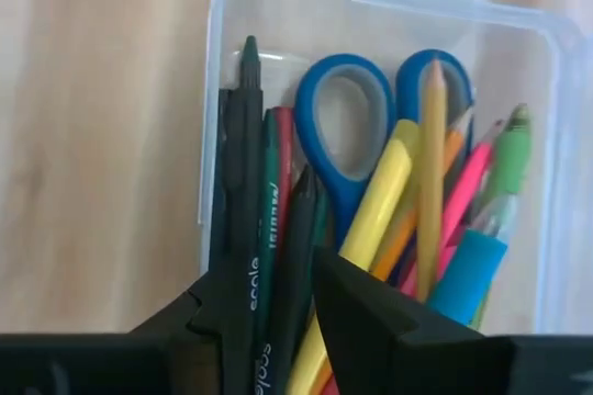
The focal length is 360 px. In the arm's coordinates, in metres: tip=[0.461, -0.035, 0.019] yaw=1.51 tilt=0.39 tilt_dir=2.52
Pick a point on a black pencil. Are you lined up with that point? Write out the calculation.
Black pencil: pixel (295, 232)
Going straight down, the gripper lands at: (270, 252)
Gap right in the image ≈ 0.010 m
Gap up in the image ≈ 0.007 m
Image right, in the arm's axes = (cos(yaw), sin(yaw)) = (cos(1.51), sin(1.51)) = (0.061, 0.998)
Image up, in the arm's axes = (-sin(yaw), cos(yaw)) = (-0.998, 0.061)
Move = gap right × image right + gap up × image up = 0.010 × (0.061, 0.998) + 0.007 × (-0.998, 0.061) = (-0.006, 0.010) m
New position = tip + move = (0.461, -0.035) + (-0.006, 0.010) = (0.455, -0.025) m
Distance to move = √((-0.006)² + 0.010²) = 0.012 m
Lined up (within 0.02 m)? 0.012 < 0.02, so yes
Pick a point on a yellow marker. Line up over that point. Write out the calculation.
Yellow marker: pixel (378, 209)
Going straight down, the gripper lands at: (270, 252)
Gap right in the image ≈ 0.038 m
Gap up in the image ≈ 0.014 m
Image right, in the arm's axes = (cos(yaw), sin(yaw)) = (cos(1.51), sin(1.51)) = (0.061, 0.998)
Image up, in the arm's axes = (-sin(yaw), cos(yaw)) = (-0.998, 0.061)
Move = gap right × image right + gap up × image up = 0.038 × (0.061, 0.998) + 0.014 × (-0.998, 0.061) = (-0.012, 0.039) m
New position = tip + move = (0.461, -0.035) + (-0.012, 0.039) = (0.449, 0.004) m
Distance to move = √((-0.012)² + 0.039²) = 0.041 m
Lined up before the move (within 0.02 m)? 0.041 ≥ 0.02, so no
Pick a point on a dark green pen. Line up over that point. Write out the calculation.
Dark green pen: pixel (270, 181)
Going straight down, the gripper lands at: (270, 252)
Gap right in the image ≈ 0.001 m
Gap up in the image ≈ 0.024 m
Image right, in the arm's axes = (cos(yaw), sin(yaw)) = (cos(1.51), sin(1.51)) = (0.061, 0.998)
Image up, in the arm's axes = (-sin(yaw), cos(yaw)) = (-0.998, 0.061)
Move = gap right × image right + gap up × image up = 0.001 × (0.061, 0.998) + 0.024 × (-0.998, 0.061) = (-0.024, 0.002) m
New position = tip + move = (0.461, -0.035) + (-0.024, 0.002) = (0.437, -0.033) m
Distance to move = √((-0.024)² + 0.002²) = 0.024 m
Lined up before the move (within 0.02 m)? 0.024 ≥ 0.02, so no
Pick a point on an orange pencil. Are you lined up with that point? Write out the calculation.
Orange pencil: pixel (454, 145)
Going straight down, the gripper lands at: (270, 252)
Gap right in the image ≈ 0.071 m
Gap up in the image ≈ 0.038 m
Image right, in the arm's axes = (cos(yaw), sin(yaw)) = (cos(1.51), sin(1.51)) = (0.061, 0.998)
Image up, in the arm's axes = (-sin(yaw), cos(yaw)) = (-0.998, 0.061)
Move = gap right × image right + gap up × image up = 0.071 × (0.061, 0.998) + 0.038 × (-0.998, 0.061) = (-0.034, 0.073) m
New position = tip + move = (0.461, -0.035) + (-0.034, 0.073) = (0.427, 0.038) m
Distance to move = √((-0.034)² + 0.073²) = 0.081 m
Lined up (within 0.02 m)? 0.081 ≥ 0.02, so no
